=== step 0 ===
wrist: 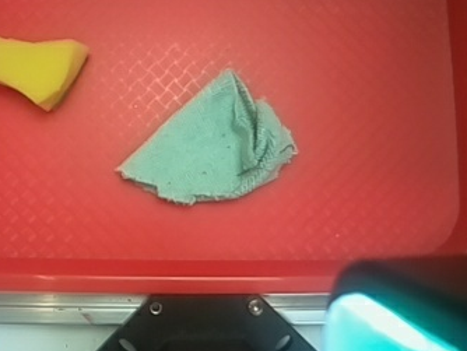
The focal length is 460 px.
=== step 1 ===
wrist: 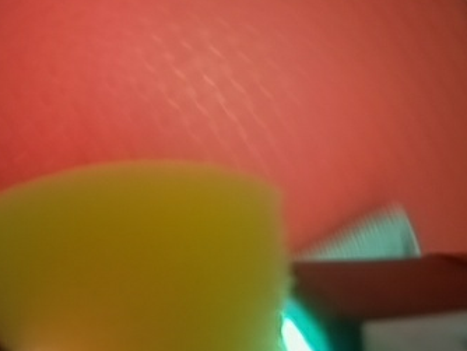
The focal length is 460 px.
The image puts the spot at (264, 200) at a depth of 8 inches.
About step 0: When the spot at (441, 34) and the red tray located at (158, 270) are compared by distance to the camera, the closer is the red tray located at (158, 270).
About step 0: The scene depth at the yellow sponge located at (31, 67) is 10 inches.
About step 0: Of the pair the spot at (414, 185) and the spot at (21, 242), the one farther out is the spot at (414, 185).
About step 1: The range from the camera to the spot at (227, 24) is 7 inches.
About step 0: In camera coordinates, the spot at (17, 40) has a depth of 11 inches.
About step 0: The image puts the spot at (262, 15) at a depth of 12 inches.
